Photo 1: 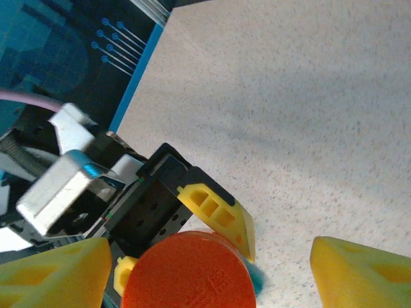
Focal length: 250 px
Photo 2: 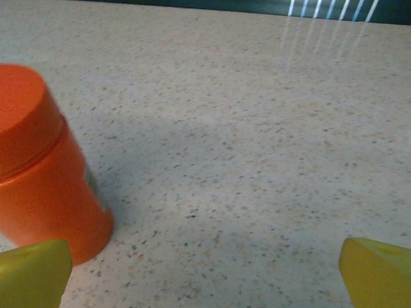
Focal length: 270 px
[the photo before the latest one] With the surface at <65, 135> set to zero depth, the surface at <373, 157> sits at 0.164 m.
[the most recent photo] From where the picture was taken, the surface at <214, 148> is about 0.227 m away.
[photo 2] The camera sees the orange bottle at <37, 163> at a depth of 0.102 m.
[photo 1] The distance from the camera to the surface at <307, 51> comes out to 0.410 m.
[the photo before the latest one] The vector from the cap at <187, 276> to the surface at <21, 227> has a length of 0.230 m.
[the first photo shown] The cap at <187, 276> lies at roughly 0.092 m from the camera.
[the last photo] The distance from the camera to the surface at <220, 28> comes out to 0.375 m.
